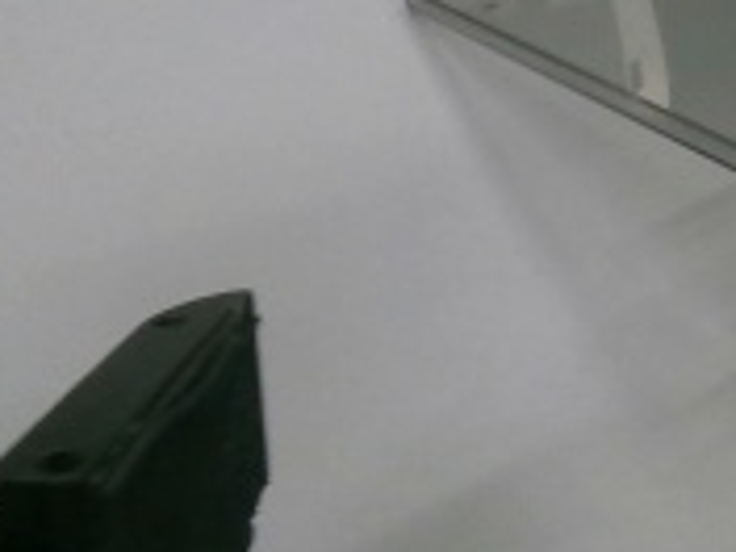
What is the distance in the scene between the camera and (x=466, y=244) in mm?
180

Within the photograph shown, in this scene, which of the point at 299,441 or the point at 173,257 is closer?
the point at 299,441

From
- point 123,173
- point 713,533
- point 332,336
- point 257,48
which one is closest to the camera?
point 713,533

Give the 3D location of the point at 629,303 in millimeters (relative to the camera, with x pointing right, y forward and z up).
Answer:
(51, 170, -5)

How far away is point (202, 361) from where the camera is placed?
3.39 inches

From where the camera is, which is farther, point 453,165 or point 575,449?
point 453,165

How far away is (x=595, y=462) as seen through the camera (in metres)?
0.150

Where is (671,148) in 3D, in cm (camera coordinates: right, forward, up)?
(6.8, 19.8, 2.9)

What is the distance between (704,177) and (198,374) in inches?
5.63

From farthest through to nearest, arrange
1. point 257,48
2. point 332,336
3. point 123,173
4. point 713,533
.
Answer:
1. point 257,48
2. point 123,173
3. point 332,336
4. point 713,533

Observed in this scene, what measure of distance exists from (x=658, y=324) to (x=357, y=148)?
0.073 metres

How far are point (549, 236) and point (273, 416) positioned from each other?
6.6 centimetres

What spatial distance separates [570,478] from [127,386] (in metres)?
0.090

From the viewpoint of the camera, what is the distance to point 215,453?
0.086m

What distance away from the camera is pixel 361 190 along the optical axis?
18.9 cm

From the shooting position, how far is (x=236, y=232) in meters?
0.181

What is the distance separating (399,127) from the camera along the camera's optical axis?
200 millimetres

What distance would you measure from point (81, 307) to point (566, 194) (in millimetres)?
97

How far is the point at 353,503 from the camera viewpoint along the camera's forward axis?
146 mm

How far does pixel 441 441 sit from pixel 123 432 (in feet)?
0.287

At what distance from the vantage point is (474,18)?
0.727ft

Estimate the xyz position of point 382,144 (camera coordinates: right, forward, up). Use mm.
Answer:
(4, 197, 28)

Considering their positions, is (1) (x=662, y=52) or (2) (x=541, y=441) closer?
(2) (x=541, y=441)
